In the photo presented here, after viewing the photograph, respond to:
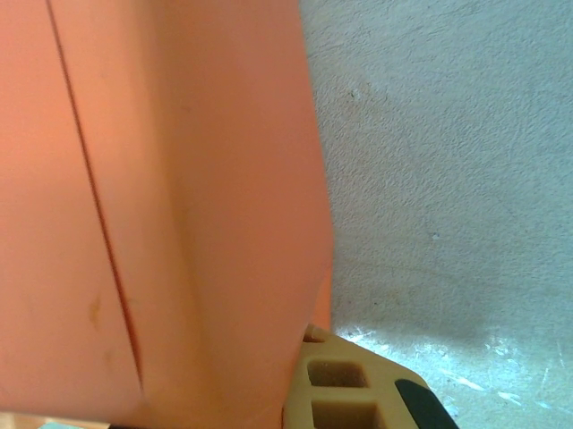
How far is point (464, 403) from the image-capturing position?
0.327 feet

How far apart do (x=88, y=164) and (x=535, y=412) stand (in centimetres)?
12.1

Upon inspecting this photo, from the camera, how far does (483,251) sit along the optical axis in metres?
0.091

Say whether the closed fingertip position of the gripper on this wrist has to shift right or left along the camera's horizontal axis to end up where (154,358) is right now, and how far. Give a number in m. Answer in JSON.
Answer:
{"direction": "left", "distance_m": 0.018}

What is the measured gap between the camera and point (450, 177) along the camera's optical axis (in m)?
0.090

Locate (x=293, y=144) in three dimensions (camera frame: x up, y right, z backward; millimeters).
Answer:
(16, 2, -81)

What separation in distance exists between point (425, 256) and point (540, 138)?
0.129ft

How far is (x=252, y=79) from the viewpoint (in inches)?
2.55

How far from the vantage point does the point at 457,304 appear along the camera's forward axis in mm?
95

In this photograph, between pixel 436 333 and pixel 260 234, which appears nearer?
pixel 260 234

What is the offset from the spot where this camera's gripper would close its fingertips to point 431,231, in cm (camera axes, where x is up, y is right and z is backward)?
(2.9, 3.8, 0.0)

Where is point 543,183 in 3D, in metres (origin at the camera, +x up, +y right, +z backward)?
(0.007, 0.062, -0.084)

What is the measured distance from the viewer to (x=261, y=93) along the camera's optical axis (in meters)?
0.068

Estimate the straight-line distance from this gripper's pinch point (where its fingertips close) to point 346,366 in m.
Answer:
0.025

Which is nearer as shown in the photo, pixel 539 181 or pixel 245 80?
pixel 245 80

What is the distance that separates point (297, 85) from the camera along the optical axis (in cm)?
8.8

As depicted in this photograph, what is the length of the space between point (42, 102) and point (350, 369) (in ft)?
0.230

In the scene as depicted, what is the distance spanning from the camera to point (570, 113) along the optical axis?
0.080m

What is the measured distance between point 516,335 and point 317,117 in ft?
0.258

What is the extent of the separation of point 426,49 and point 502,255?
55 mm

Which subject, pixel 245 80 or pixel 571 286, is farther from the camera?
pixel 571 286

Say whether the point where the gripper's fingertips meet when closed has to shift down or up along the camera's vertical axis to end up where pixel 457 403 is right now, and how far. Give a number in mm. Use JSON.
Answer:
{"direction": "down", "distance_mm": 21}

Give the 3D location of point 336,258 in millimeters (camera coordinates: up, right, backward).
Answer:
(-14, 15, -104)

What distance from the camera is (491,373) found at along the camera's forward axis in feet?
0.314

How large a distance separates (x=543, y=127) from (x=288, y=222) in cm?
6.4
